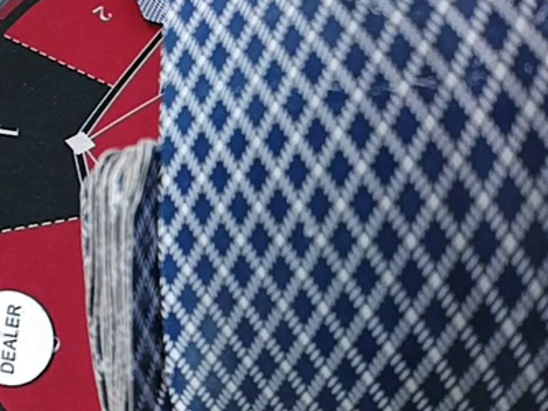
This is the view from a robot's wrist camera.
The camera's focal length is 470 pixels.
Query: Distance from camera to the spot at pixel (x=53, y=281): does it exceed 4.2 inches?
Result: yes
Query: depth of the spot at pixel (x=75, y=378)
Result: Measured from the camera, the spot at pixel (x=75, y=378) is 8 inches away.
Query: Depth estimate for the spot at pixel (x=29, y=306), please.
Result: The camera sees the spot at pixel (x=29, y=306) at a depth of 8 inches.
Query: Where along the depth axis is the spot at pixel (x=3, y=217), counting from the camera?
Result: Looking through the camera, the spot at pixel (x=3, y=217) is about 9 inches away.
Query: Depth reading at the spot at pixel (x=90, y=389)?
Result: The image puts the spot at pixel (x=90, y=389) at a depth of 8 inches.
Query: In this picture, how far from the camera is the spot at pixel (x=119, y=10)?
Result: Seen from the camera, the spot at pixel (x=119, y=10) lies at a depth of 12 inches.
